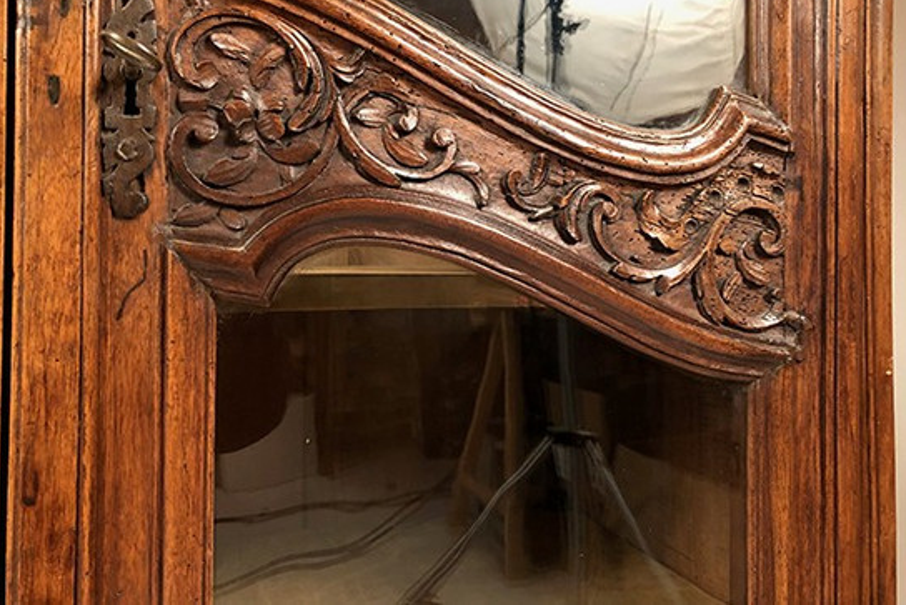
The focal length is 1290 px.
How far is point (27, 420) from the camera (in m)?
0.759
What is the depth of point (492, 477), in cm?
85.5
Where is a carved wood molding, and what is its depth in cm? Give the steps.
Position in the image: (472, 175)
Edge pixels: (177, 95), (781, 265)
Apparent span = sqrt((781 - 177)^2 + (265 - 95)^2) = 627 px
Physical span: about 41.0 cm
Depth = focal length * physical span / apparent span = 1290 * 41.0 / 627 = 84.4 cm
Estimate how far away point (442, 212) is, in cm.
83.2
